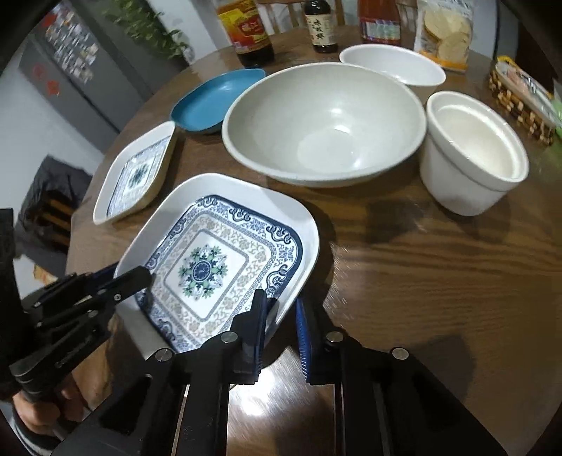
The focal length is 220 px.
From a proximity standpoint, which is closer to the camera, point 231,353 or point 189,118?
point 231,353

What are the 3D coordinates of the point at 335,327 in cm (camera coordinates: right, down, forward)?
(2.4, 3.7, 8.4)

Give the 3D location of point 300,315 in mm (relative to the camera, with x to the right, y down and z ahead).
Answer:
(10, 36, 98)

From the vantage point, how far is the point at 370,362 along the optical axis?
65 mm

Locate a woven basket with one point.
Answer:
(519, 98)

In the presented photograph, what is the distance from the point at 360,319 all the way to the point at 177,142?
288 mm

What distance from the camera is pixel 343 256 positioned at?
13.9 cm

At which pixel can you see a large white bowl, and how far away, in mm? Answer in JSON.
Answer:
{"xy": [326, 130], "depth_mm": 171}

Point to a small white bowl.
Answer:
[389, 62]

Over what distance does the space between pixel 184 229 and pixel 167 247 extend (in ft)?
0.075

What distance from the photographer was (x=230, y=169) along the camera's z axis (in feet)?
0.641

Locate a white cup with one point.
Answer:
(470,147)

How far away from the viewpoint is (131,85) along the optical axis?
2.257 ft

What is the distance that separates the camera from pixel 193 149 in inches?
8.94

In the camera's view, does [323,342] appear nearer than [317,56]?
Yes

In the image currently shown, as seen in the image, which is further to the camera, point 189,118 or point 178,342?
point 189,118

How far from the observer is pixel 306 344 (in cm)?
7.6

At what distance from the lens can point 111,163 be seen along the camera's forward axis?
309 millimetres

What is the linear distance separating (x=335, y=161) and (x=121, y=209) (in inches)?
10.22

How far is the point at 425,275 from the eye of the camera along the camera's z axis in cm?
11.9

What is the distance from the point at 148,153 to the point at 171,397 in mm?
314

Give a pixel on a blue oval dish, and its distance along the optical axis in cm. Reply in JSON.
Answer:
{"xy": [214, 98], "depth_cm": 25.5}
